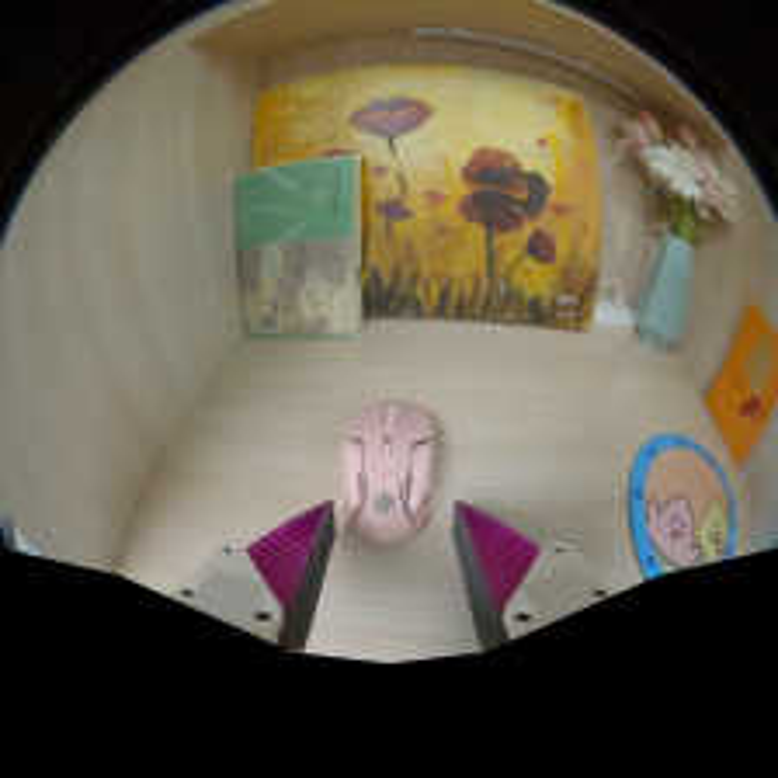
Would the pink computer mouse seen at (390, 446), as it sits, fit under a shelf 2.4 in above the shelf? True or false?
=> true
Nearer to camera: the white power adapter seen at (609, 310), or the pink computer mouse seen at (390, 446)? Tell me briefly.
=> The pink computer mouse, it seems.
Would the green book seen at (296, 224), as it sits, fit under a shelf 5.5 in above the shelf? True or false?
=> false
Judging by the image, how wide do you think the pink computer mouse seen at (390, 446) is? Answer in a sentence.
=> My estimate is 2.3 in.
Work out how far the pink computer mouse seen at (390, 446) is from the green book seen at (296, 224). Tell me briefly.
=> Around 11.5 in.
